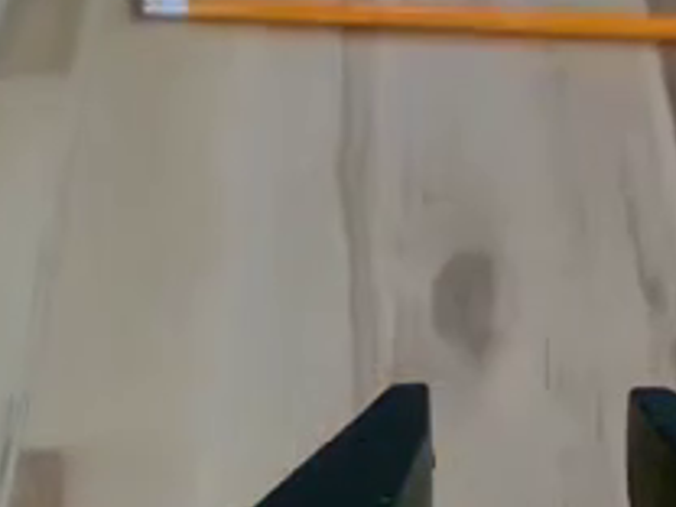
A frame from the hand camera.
Point (92, 372) sits 28 cm from the camera.
Taking depth into account, point (651, 164) and point (92, 372) are 16 cm apart.
The vector from point (492, 417) to point (463, 313) has a length of 3 cm.
